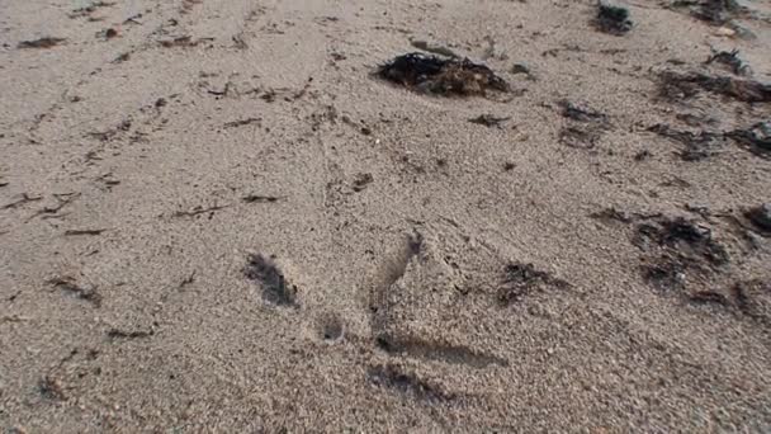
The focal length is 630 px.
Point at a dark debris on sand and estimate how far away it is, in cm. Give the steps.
Pixel: (441, 75)
Edge pixels: (378, 69), (507, 84)
Apparent size = sqrt((507 - 378)^2 + (84 - 69)^2) = 130 px
Actual size ≈ 16.4 cm
Distance from the camera = focal length * actual size / apparent size = 630 * 16.4 / 130 = 79.5 cm
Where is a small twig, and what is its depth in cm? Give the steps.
Pixel: (198, 211)
Edge pixels: (171, 216), (228, 206)
Apparent size = sqrt((228 - 171)^2 + (216 - 206)^2) = 58 px
Actual size ≈ 5.7 cm
Distance from the camera = focal length * actual size / apparent size = 630 * 5.7 / 58 = 61.9 cm
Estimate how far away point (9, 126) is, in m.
0.740
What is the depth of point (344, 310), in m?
0.534
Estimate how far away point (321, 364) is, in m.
0.499
